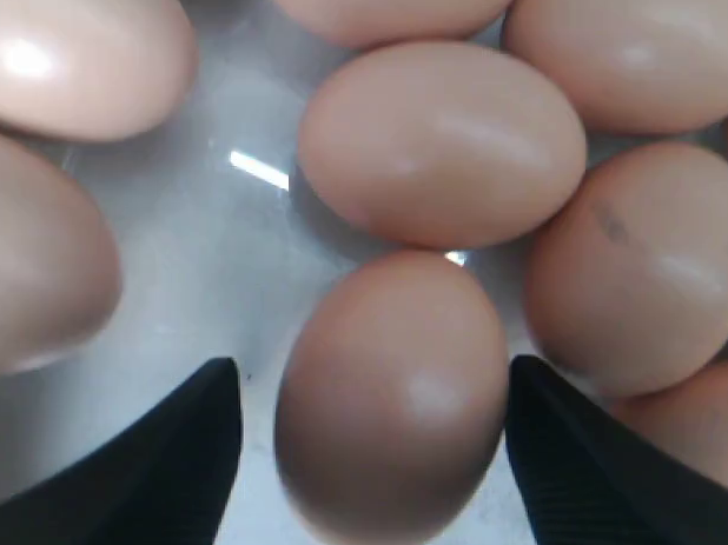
- How far is point x=106, y=437 from where the picture was taken? (in inches) Return JSON.
- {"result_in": 5.2}
- What's the range from the camera to point x=452, y=51? (in inches) Return JSON.
- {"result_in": 4.2}
- how far apart point x=255, y=466 and point x=463, y=357
(in inches) Return JSON.
- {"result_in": 2.5}
- I'd like the distance from the camera to point x=531, y=13. (in inches) Return JSON.
- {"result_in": 4.5}
- Am I right that point x=325, y=171 is closer to the camera than point x=255, y=466, or not? Return JSON.
- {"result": true}
